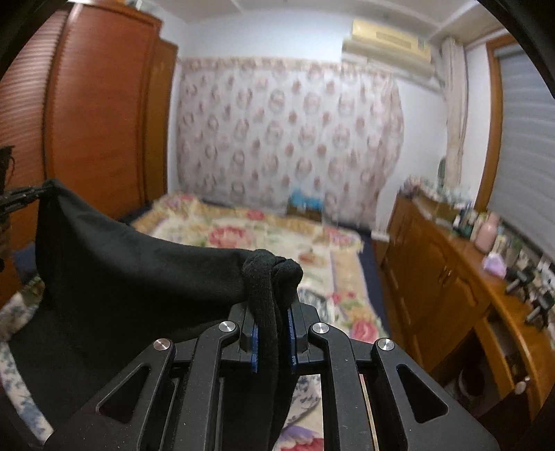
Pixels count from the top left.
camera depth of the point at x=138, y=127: 1064 mm
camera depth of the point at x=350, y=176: 1836 mm
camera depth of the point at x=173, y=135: 2026 mm
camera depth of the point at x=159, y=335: 128 mm
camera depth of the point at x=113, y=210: 1044 mm
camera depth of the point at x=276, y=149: 1916 mm
